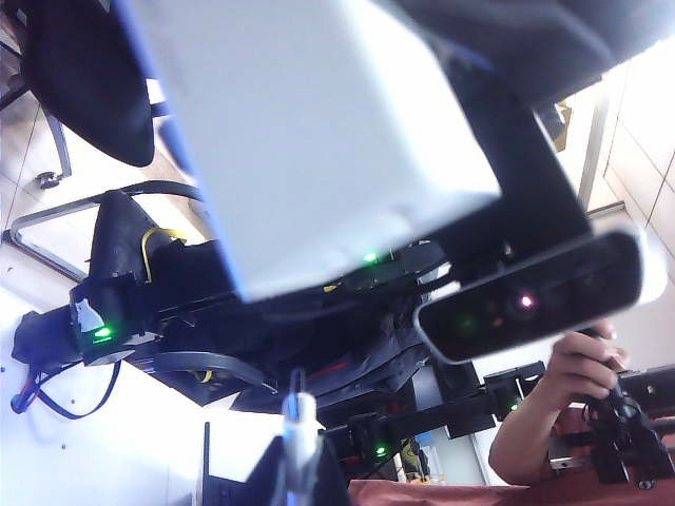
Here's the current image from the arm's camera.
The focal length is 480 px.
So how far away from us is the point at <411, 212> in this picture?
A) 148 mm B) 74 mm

B

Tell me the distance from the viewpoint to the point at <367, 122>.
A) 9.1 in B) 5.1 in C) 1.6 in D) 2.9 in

D

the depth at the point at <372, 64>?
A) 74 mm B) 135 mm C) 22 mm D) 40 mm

A

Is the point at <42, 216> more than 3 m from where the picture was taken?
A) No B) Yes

A

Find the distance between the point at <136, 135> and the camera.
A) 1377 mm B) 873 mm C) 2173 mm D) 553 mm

A

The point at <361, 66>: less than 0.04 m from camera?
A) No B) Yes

A

